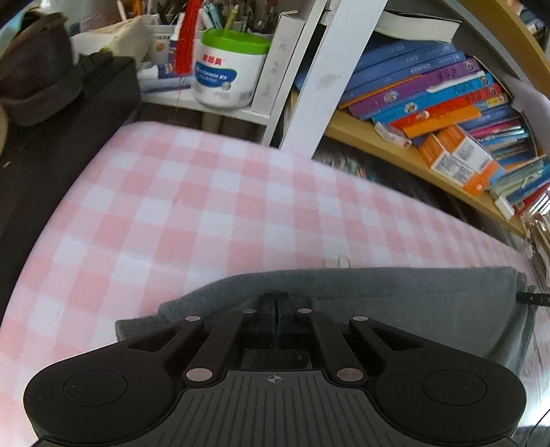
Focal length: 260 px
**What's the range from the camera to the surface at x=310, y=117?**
about 24.9 cm

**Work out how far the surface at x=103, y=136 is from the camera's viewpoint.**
about 20.2 cm

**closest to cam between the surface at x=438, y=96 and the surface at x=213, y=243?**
the surface at x=213, y=243

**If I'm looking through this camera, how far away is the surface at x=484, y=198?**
about 37.5 cm

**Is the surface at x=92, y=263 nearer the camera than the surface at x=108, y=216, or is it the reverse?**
the surface at x=92, y=263

